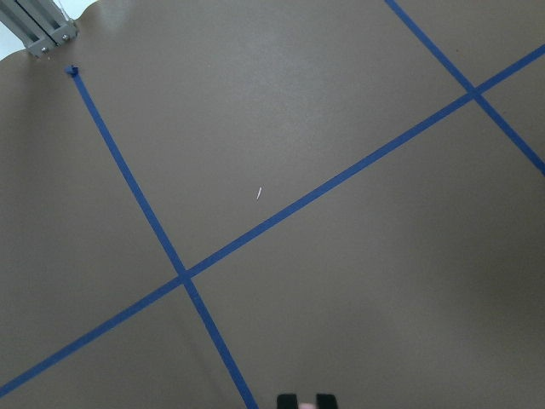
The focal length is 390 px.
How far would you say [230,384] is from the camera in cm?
40.2

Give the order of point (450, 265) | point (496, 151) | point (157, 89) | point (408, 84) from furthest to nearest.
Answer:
1. point (157, 89)
2. point (408, 84)
3. point (496, 151)
4. point (450, 265)

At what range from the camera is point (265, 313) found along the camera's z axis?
0.417 metres

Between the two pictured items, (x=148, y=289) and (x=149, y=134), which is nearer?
(x=148, y=289)

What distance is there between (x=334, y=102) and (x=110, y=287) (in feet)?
1.109

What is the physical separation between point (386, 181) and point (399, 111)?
3.54 inches

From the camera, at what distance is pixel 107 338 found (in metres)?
0.429

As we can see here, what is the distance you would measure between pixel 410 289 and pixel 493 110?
22.9 centimetres

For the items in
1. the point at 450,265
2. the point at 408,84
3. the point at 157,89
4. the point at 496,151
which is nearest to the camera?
the point at 450,265

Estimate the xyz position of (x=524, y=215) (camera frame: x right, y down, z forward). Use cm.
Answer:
(26.4, 1.3, 41.4)

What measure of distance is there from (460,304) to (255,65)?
14.41 inches

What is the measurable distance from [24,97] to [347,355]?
0.526 m

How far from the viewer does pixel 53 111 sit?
52.1 cm

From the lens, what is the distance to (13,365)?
433 millimetres

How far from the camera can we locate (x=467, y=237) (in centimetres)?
41.5

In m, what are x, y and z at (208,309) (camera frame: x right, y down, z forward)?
(-0.071, 0.115, 0.425)

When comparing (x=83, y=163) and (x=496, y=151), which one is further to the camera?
(x=83, y=163)

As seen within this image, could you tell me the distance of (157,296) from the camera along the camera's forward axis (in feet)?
1.428

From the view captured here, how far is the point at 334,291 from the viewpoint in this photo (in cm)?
41.5

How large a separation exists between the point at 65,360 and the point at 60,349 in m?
0.014

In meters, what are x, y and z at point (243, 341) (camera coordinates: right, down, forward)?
(-0.031, 0.144, 0.412)

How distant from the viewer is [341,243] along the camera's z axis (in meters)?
0.429
